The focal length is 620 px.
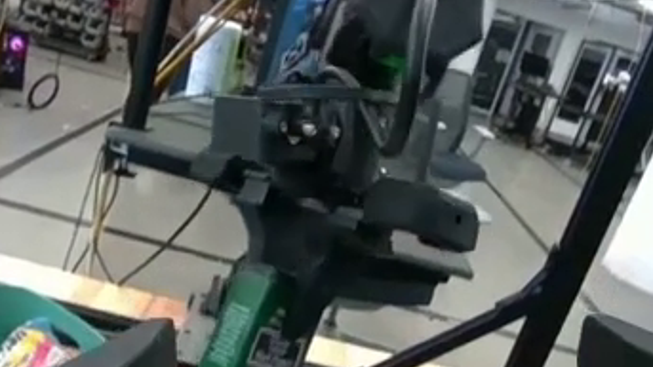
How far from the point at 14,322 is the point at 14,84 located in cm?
470.5

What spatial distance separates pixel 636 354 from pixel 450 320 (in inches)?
118.53

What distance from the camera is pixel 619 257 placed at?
459.7cm

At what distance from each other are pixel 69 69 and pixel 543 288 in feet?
18.747

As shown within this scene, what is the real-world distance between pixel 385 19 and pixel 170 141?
3.297 ft

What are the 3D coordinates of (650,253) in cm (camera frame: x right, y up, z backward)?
(233.8, -51.1, -442.2)

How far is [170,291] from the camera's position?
102.93 inches

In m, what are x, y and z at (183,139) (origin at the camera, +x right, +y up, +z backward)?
(-0.295, 0.089, -1.284)

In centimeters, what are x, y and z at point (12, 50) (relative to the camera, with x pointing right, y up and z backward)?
(-233.4, 98.5, -463.5)

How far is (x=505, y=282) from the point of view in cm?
366.1

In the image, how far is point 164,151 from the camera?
1215 millimetres

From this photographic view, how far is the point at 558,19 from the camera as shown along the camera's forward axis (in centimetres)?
499.2

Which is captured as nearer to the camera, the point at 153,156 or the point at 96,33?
the point at 153,156

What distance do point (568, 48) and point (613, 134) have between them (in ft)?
15.555

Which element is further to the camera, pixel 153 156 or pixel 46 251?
pixel 46 251

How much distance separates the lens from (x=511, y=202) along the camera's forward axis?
4.885 m

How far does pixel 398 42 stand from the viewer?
31.1 centimetres

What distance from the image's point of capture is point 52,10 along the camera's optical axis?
5.364 meters

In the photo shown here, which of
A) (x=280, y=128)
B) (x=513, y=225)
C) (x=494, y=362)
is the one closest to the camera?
(x=280, y=128)

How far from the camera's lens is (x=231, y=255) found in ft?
10.226

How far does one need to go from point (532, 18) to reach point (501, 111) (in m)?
0.761

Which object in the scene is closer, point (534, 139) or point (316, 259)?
point (316, 259)

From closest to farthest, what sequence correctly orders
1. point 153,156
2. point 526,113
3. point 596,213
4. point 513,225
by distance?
point 596,213
point 153,156
point 513,225
point 526,113
